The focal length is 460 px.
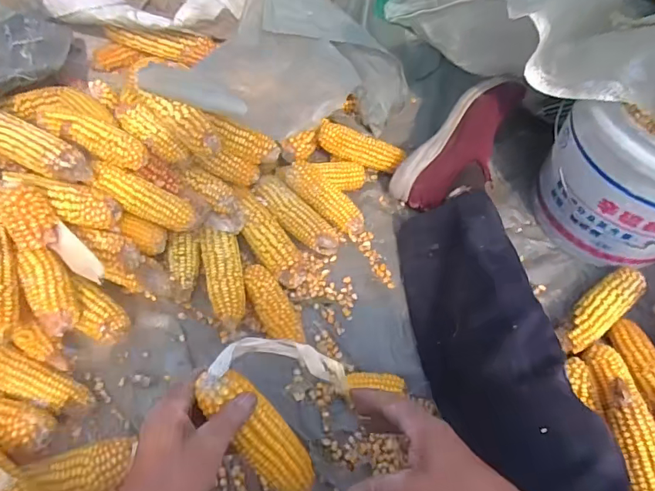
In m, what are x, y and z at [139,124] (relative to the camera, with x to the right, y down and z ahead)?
(-0.252, -0.162, 0.613)

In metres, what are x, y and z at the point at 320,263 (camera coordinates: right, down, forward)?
(-0.011, 0.026, 0.655)

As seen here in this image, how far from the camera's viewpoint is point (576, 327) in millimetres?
608

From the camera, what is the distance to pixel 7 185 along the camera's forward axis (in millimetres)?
517

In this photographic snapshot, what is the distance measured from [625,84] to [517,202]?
0.268m

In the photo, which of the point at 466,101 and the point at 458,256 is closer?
the point at 458,256

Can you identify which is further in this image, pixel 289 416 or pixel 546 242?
pixel 546 242

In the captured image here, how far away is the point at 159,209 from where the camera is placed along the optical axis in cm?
57.8

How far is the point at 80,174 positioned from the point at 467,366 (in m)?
0.511

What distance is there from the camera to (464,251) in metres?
0.593

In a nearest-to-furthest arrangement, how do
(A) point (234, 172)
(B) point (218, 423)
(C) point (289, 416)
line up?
(B) point (218, 423) → (C) point (289, 416) → (A) point (234, 172)

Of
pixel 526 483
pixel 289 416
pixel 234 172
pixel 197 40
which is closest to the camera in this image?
pixel 526 483

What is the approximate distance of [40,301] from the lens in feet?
1.651

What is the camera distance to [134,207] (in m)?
0.579

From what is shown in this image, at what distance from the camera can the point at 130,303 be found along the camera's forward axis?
0.606m

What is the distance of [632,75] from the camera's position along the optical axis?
0.487 m

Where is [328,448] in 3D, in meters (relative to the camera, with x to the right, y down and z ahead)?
(0.002, 0.241, 0.543)

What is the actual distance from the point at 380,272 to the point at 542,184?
0.287 m

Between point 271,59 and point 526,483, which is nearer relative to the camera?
point 526,483

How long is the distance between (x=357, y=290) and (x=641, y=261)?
1.331ft

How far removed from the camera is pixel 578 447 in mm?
402

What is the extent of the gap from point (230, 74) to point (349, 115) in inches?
7.44

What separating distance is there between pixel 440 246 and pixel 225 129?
336 millimetres
